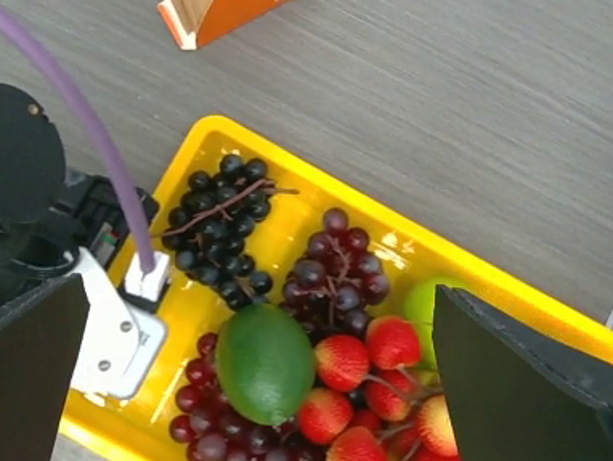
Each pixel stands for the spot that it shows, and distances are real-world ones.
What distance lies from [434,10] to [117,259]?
36.4 cm

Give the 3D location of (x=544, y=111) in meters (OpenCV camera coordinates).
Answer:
(0.210, -0.105, 0.564)

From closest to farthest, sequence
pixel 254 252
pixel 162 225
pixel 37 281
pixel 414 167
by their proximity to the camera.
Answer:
pixel 37 281 → pixel 162 225 → pixel 254 252 → pixel 414 167

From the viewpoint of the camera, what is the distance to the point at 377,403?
43.6 centimetres

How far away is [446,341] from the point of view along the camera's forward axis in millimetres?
140

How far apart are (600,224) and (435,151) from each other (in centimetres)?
15.7

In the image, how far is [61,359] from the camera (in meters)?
0.13

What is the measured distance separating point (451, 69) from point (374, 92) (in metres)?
0.07

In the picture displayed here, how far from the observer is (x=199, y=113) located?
520 millimetres

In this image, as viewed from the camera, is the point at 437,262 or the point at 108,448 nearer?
the point at 108,448

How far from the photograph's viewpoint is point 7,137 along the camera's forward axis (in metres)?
0.23

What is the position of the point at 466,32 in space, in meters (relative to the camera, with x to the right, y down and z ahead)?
(0.141, -0.176, 0.564)

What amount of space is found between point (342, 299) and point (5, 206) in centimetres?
27.7

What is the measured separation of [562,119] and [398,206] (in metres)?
0.17

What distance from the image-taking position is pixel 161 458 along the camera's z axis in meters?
0.44

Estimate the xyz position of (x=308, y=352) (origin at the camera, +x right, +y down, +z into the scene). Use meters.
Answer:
(0.001, 0.079, 0.411)

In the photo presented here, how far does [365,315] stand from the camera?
1.499ft

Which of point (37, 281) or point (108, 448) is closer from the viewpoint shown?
point (37, 281)

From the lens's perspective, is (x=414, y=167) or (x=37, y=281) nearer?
(x=37, y=281)

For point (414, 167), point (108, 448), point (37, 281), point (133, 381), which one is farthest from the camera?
point (414, 167)

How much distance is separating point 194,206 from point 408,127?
203 millimetres

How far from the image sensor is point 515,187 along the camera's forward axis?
1.808ft

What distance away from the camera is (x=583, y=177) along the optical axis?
0.56m
